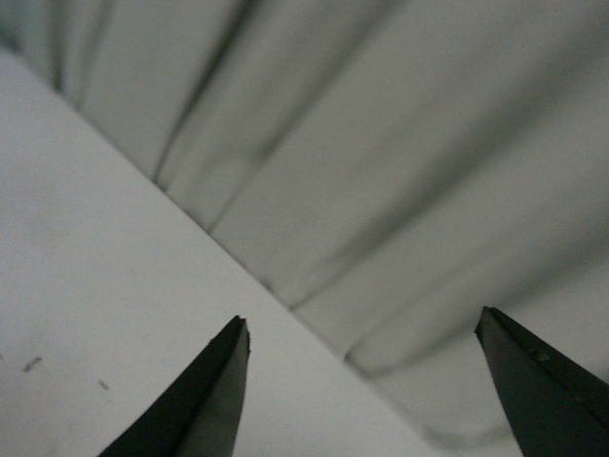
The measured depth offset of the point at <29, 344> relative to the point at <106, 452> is 0.263 m.
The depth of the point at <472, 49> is 0.280 m.
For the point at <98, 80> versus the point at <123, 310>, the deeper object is the point at <98, 80>.
